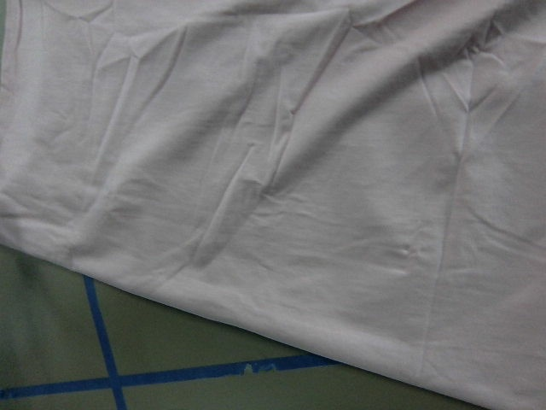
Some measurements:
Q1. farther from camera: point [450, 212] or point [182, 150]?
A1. point [182, 150]

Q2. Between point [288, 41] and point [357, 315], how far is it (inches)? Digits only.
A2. 7.7

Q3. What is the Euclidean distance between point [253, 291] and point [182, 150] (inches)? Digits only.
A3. 4.7

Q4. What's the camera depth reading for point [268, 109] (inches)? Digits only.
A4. 11.0

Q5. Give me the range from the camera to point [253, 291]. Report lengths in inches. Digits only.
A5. 11.5

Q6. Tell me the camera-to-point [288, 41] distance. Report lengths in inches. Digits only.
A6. 10.7

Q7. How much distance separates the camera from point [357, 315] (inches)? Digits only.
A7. 10.8

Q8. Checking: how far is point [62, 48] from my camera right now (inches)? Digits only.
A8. 12.5

